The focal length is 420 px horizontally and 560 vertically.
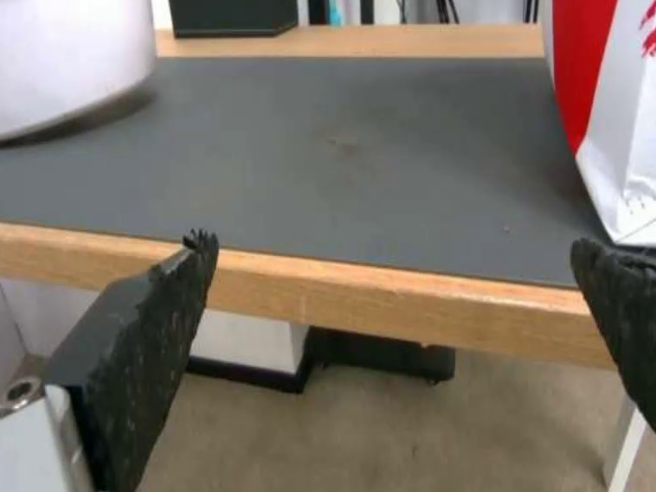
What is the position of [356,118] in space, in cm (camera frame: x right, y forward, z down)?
(2.7, 38.3, -8.7)

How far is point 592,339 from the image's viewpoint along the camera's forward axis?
180mm

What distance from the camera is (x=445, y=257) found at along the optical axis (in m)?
0.215

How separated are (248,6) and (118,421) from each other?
73.8 centimetres

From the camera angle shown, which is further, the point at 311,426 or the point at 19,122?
the point at 311,426

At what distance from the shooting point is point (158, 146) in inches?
14.46

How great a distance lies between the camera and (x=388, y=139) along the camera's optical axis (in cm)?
34.1

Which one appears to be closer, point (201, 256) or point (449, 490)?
point (201, 256)

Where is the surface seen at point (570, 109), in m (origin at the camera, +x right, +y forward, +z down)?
(0.130, 0.218, -0.055)

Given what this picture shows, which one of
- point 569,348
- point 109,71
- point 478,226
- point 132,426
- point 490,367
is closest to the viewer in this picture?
point 132,426

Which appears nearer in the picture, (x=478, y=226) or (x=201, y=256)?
(x=201, y=256)

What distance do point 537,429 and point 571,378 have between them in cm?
20.1

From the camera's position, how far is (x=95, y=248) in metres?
0.256

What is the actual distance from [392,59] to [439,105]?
0.180 m

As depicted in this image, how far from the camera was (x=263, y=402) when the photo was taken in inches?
47.86

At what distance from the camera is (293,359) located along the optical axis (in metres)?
1.206

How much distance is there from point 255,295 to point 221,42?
59.4 centimetres

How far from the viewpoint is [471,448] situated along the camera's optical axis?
1041mm

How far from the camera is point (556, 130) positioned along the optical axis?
1.080 feet

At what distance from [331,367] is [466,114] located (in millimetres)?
992

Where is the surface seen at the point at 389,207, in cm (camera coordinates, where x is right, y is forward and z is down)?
(3.7, 25.8, -1.8)

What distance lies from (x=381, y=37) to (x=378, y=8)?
1251mm

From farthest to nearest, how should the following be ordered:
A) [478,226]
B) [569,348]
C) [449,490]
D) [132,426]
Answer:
[449,490]
[478,226]
[569,348]
[132,426]
